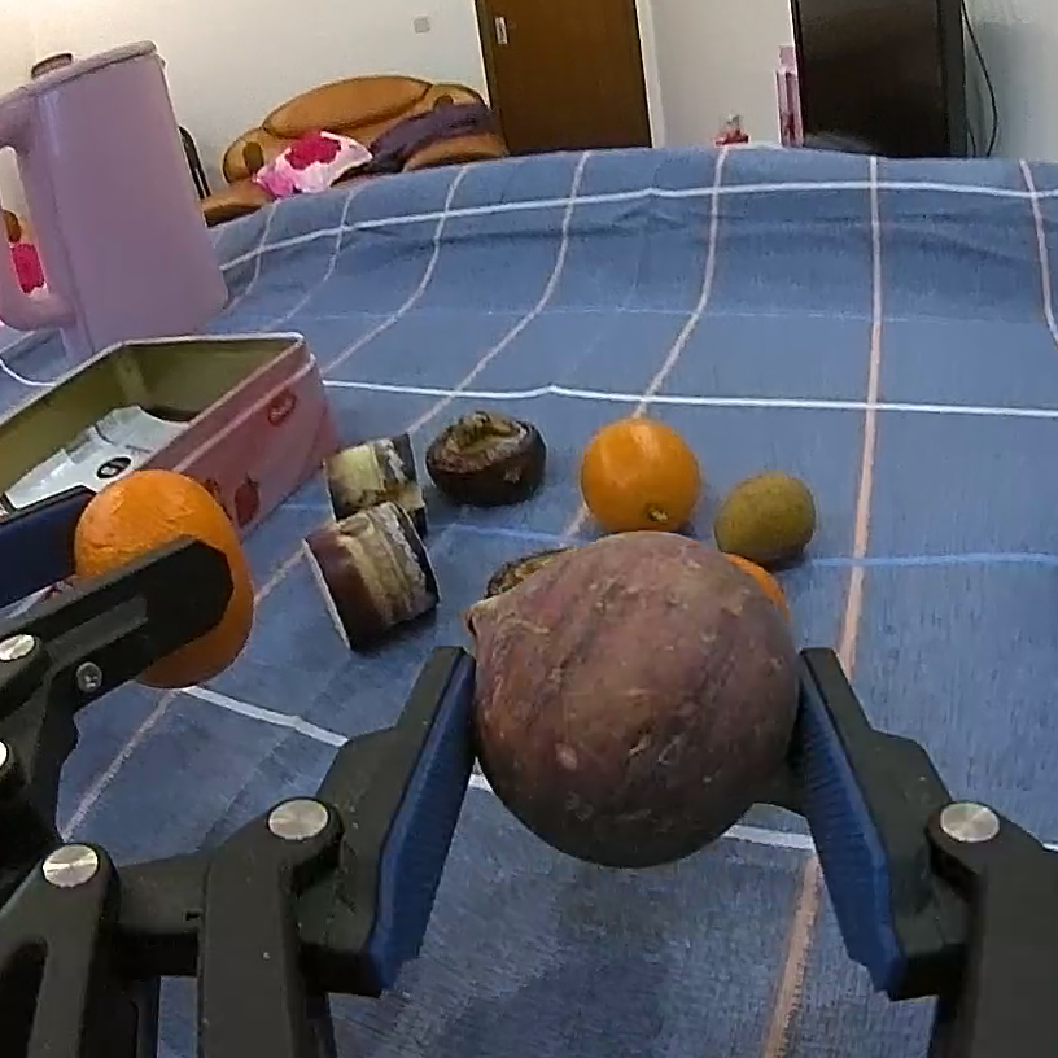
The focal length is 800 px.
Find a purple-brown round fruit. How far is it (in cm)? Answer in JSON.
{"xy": [634, 687], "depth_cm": 9.3}
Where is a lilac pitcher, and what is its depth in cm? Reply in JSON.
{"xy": [123, 243], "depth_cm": 45.3}
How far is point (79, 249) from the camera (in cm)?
43.4
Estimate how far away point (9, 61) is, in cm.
295.5
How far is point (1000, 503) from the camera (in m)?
0.228
